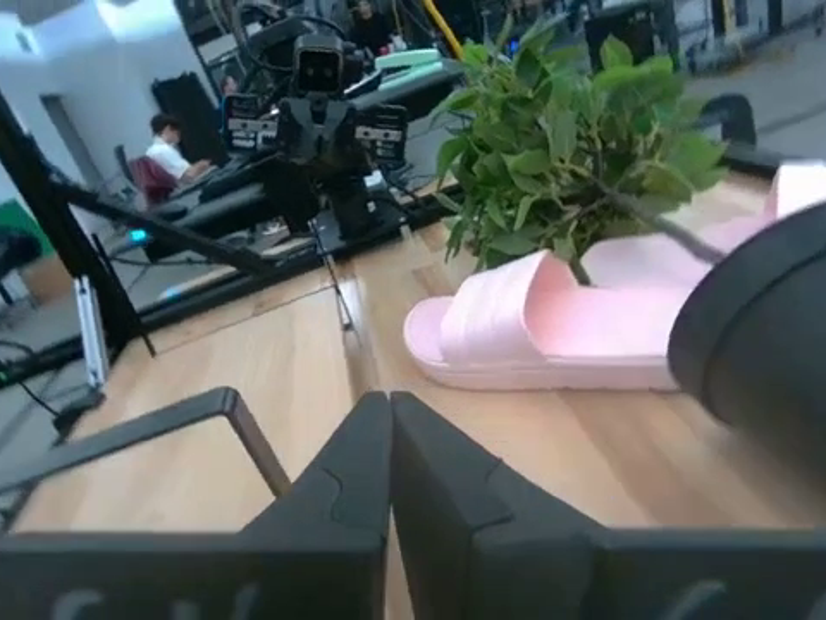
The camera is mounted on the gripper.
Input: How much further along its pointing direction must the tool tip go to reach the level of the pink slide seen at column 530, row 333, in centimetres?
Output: 23.6 cm
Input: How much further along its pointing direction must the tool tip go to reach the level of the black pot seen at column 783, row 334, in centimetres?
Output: 10.2 cm
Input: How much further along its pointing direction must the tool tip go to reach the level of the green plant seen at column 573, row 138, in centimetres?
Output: 33.2 cm
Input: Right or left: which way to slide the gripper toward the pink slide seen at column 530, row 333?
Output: right
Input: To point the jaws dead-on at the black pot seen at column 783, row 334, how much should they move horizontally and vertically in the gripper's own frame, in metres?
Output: 0.160 m to the right; 0.027 m down
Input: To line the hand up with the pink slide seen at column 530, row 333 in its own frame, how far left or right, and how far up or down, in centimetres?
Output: 11.1 cm to the right; 8.2 cm down
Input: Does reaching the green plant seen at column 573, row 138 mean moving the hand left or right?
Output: right
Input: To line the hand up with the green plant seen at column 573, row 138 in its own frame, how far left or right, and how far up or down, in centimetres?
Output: 16.0 cm to the right; 3.2 cm up
